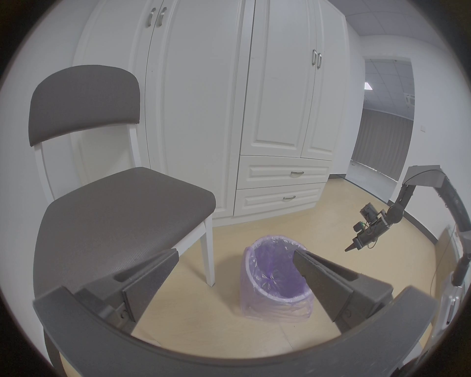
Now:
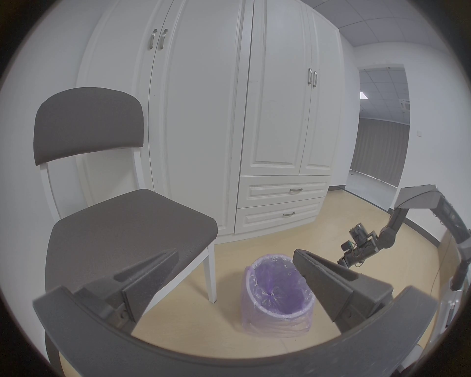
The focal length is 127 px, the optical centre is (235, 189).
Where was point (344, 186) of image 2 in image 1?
[344, 175]
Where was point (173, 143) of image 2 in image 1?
[171, 119]
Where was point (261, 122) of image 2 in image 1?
[263, 100]
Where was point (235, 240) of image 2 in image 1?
[234, 223]
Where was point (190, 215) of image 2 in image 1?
[187, 188]
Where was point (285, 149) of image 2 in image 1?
[288, 129]
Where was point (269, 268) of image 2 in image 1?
[269, 250]
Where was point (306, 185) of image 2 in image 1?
[307, 169]
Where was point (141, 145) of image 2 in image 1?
[137, 121]
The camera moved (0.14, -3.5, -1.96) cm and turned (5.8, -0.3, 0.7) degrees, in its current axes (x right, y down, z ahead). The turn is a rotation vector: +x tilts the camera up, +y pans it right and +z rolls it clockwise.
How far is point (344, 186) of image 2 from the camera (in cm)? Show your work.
Match in image 1: (344, 175)
Lens distortion: too large to triangulate
Estimated depth: about 204.1 cm
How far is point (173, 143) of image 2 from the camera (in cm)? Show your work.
Match in image 1: (171, 119)
Lens distortion: too large to triangulate
Estimated depth: about 46.5 cm
